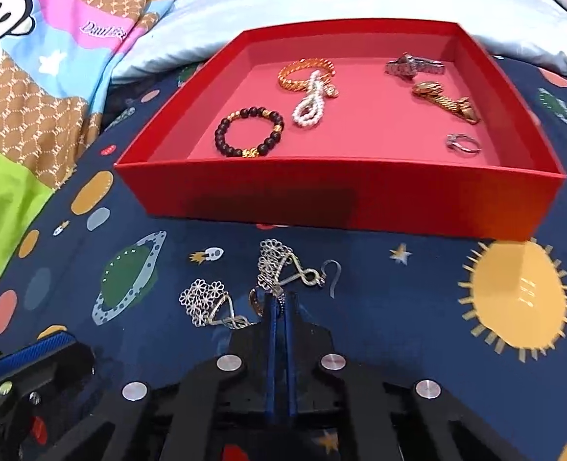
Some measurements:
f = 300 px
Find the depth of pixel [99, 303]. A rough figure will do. Roughly 17 cm
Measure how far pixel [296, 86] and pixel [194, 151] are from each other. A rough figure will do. Roughly 11 cm
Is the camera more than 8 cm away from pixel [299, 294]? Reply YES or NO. YES
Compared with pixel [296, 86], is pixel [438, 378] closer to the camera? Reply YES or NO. YES
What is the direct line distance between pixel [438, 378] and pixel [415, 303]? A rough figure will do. Roughly 4 cm
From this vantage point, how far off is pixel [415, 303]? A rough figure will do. Roughly 13 cm
